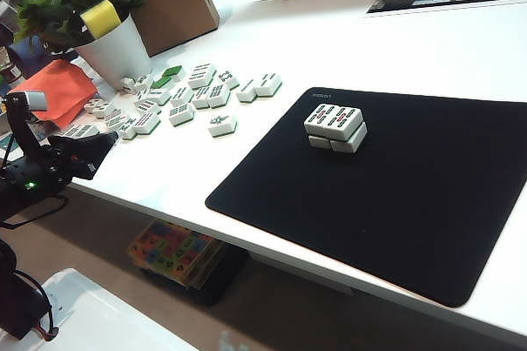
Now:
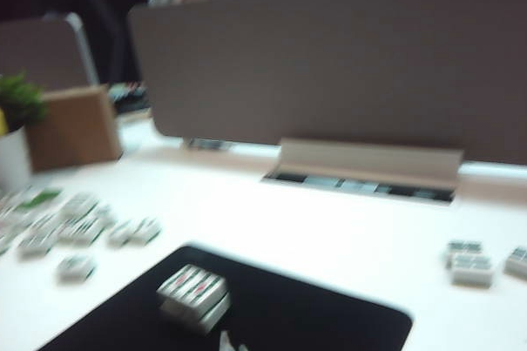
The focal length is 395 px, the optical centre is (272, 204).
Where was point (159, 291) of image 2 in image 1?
[306, 123]
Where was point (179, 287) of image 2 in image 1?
[322, 119]
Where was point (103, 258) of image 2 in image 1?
[240, 113]
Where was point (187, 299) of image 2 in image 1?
[333, 125]
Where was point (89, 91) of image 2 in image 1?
out of view
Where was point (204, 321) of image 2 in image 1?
[351, 141]
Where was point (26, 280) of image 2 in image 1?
[186, 142]
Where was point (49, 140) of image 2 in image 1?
[154, 22]
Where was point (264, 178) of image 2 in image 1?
[369, 13]
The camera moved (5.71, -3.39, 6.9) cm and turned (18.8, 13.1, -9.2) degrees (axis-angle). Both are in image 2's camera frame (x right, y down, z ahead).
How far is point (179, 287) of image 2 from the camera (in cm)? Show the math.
Same point in image 1: (322, 119)
Lens distortion: small
Without the rotation = (322, 119) rotated by (-18.8, -13.1, 9.2) degrees = (233, 252)
Disparity in x = 233 − 179 = 54 px
Pixels from centre = 233 − 272 = -39 px
Depth = (focal length × move right − pixels from centre × move ahead) ÷ disparity = (395 × 5.71 − (-39) × 6.9) ÷ 54 = (2255.45 − (-269.1)) ÷ 54 = 2524.55 ÷ 54 = 46.8 cm
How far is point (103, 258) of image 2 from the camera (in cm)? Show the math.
Same point in image 1: (240, 113)
Lens distortion: small
Without the rotation = (240, 113) rotated by (-18.8, -13.1, 9.2) degrees = (152, 232)
Disparity in x = 152 − 103 = 49 px
Pixels from centre = 152 − 272 = -120 px
Depth = (focal length × move right − pixels from centre × move ahead) ÷ disparity = (395 × 5.71 − (-120) × 6.9) ÷ 49 = (2255.45 − (-828)) ÷ 49 = 3083.45 ÷ 49 = 62.9 cm
